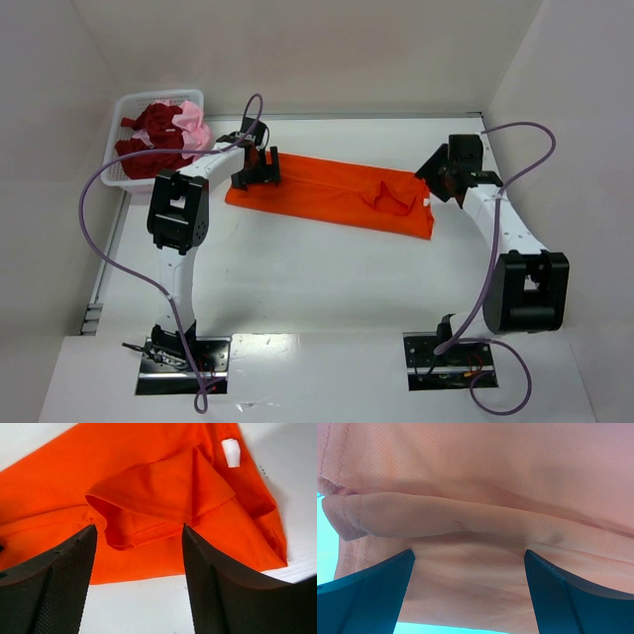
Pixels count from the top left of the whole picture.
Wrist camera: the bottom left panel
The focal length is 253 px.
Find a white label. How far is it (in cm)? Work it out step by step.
Location: (230, 452)
Opposite edges: (228, 438), (235, 466)
Apparent size = √((235 - 228)² + (466 - 438)²) = 29 px
True size ≈ 2.7 cm
Depth = focal length × true size / apparent size = 253 × 2.7 / 29 = 23.6 cm
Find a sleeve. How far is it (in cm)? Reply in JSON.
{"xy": [162, 490], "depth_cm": 25.7}
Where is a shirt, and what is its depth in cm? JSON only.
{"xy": [65, 494], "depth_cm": 35.5}
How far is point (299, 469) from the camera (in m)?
0.220
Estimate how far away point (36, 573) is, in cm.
7.8
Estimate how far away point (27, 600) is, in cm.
6.6
